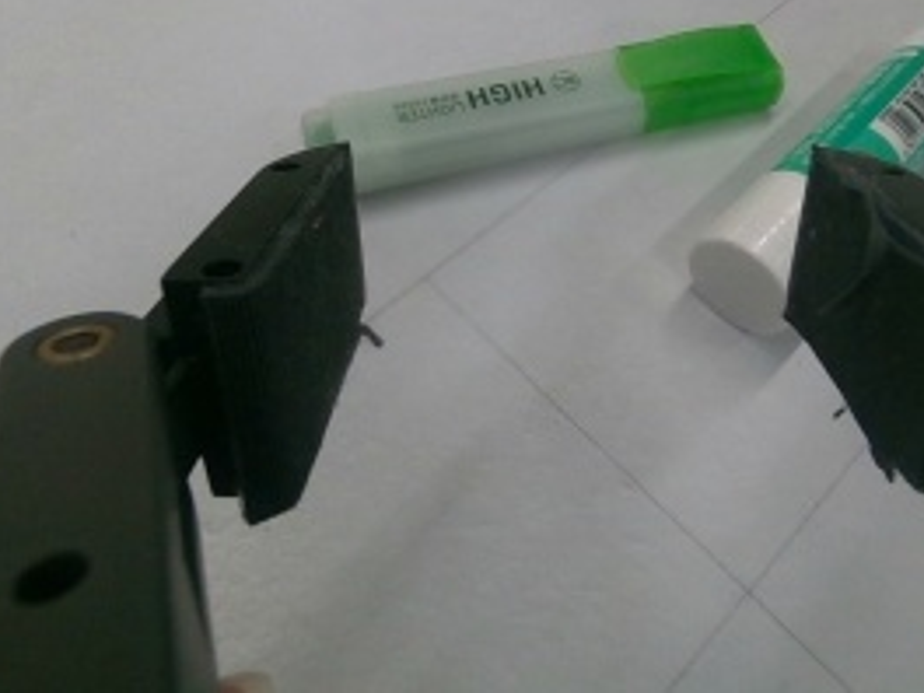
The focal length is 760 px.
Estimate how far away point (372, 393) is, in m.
0.158
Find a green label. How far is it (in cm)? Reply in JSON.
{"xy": [897, 110], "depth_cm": 17.1}
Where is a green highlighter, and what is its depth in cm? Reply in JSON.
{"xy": [540, 106], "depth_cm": 18.3}
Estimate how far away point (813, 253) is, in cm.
10.8
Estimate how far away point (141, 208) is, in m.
0.179
